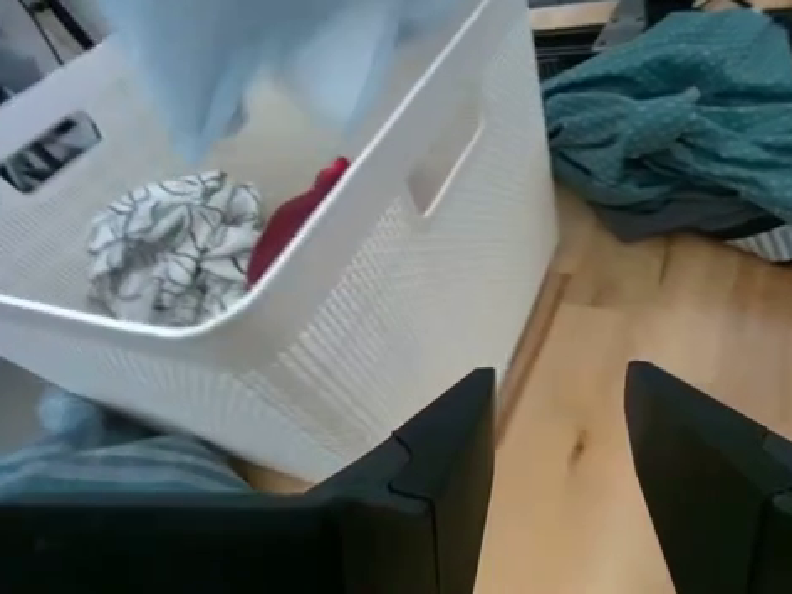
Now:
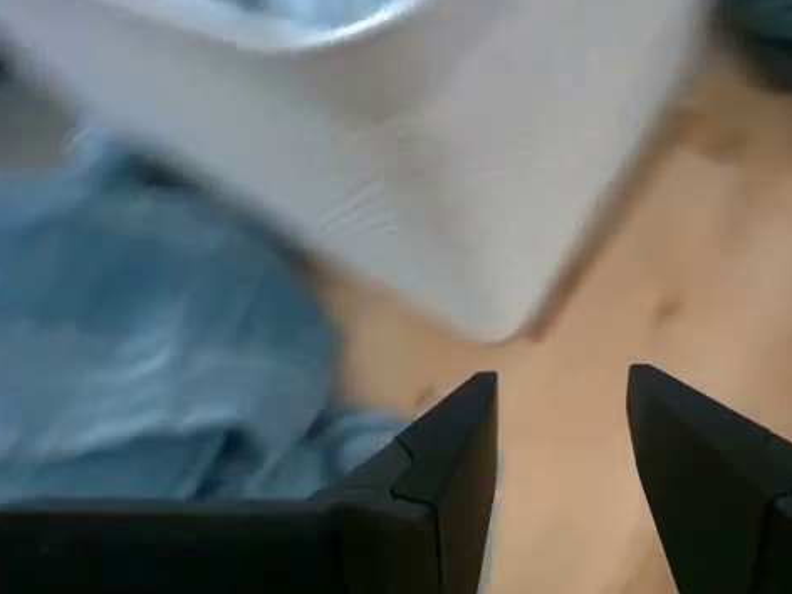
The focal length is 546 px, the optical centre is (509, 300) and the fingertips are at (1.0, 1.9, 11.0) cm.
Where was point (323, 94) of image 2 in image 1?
[221, 354]
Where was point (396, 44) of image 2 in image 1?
[262, 313]
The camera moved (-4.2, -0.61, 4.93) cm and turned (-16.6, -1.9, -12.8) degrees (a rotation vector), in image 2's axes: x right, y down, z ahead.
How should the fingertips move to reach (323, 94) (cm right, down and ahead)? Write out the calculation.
In image 1: (221, 354)
Lens distortion: small
Without the rotation = (221, 354) rotated by (16.6, 1.9, 12.8) degrees = (248, 131)
Parallax in x = 248 − 323 = -75 px
Pixels from centre = 248 − 509 = -261 px
Depth = (focal length × move right − pixels from centre × move ahead) / parallax = (546 × (-4.2) − (-261) × 4.93) / (-75) = (-2293.2 − (-1286.73)) / (-75) = -1006.47 / (-75) = 13.4 cm
Right of the camera = (x − centre x) × depth / focal length = (323 − 509) × 13.4 / 546 = -4.6 cm
Down from the camera = (y − centre y) × depth / focal length = (94 − 300) × 13.4 / 546 = -5.1 cm
From the fingertips = (right, down, depth) − fingertips = (-4.6, -5.1, 13.4) − (1.0, 1.9, 11.0) = (-5.6, -7.0, 2.4) cm
Would closing now pinch that exact spot? no
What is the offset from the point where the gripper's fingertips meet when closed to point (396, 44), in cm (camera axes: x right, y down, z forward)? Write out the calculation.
In image 1: (262, 313)
Lens distortion: small
Without the rotation = (262, 313) rotated by (16.6, 1.9, 12.8) degrees = (293, 97)
Parallax in x = 293 − 396 = -103 px
Pixels from centre = 293 − 509 = -216 px
Depth = (focal length × move right − pixels from centre × move ahead) / parallax = (546 × (-4.2) − (-216) × 4.93) / (-103) = (-2293.2 − (-1064.88)) / (-103) = -1228.32 / (-103) = 11.9 cm
Right of the camera = (x − centre x) × depth / focal length = (396 − 509) × 11.9 / 546 = -2.5 cm
Down from the camera = (y − centre y) × depth / focal length = (44 − 300) × 11.9 / 546 = -5.6 cm
From the fingertips = (right, down, depth) − fingertips = (-2.5, -5.6, 11.9) − (1.0, 1.9, 11.0) = (-3.5, -7.5, 0.9) cm
Would closing now pinch that exact spot? no
